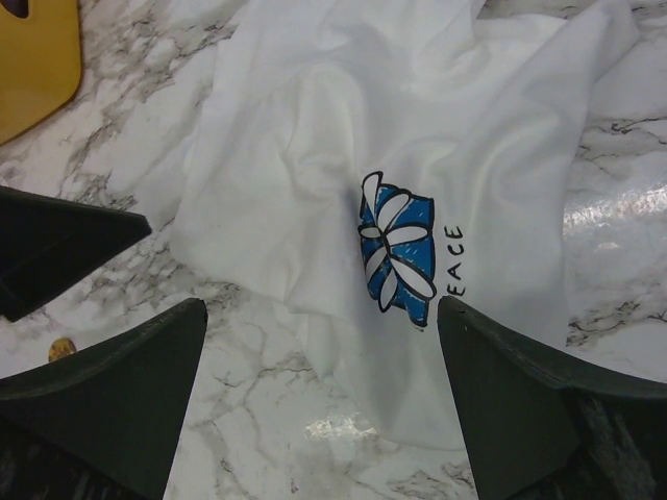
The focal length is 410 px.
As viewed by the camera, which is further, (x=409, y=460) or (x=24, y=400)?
(x=409, y=460)

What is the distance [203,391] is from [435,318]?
0.24m

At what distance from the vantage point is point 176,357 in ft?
0.40

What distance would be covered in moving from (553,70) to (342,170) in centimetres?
12.3

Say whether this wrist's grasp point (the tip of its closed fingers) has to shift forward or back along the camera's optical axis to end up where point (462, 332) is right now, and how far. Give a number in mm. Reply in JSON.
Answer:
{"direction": "back", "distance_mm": 29}

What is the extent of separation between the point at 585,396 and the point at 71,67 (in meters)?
0.55

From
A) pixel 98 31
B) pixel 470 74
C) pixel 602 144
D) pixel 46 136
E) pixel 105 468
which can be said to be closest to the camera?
pixel 105 468

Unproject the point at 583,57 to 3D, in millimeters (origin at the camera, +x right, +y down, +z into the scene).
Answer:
(131, -103, 214)

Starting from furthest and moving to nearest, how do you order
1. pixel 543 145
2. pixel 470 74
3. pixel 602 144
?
pixel 470 74
pixel 602 144
pixel 543 145

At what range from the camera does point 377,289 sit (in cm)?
22.1

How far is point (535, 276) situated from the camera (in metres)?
0.19

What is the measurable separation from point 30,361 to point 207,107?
16.03 inches

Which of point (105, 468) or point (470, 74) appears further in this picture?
point (470, 74)

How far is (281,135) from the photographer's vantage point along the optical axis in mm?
266

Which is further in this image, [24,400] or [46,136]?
[46,136]

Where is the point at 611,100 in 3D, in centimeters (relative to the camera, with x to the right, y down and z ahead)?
(14.9, -8.3, 22.0)

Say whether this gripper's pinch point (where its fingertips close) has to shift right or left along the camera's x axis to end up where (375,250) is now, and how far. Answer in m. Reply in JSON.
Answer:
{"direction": "right", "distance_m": 0.027}

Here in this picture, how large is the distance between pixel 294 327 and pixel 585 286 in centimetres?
19.4

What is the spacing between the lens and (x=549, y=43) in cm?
21.6

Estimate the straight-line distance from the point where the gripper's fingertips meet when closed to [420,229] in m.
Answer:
0.09

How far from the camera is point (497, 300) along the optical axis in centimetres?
19.4

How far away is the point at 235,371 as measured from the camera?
340 millimetres

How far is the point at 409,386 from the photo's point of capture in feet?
0.72

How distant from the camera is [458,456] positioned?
0.25 m

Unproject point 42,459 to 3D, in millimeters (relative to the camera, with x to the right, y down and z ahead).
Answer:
(-49, 34, 67)

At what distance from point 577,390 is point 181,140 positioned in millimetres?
386

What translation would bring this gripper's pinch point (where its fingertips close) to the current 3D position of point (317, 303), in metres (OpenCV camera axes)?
(-0.004, 0.008, 0.071)
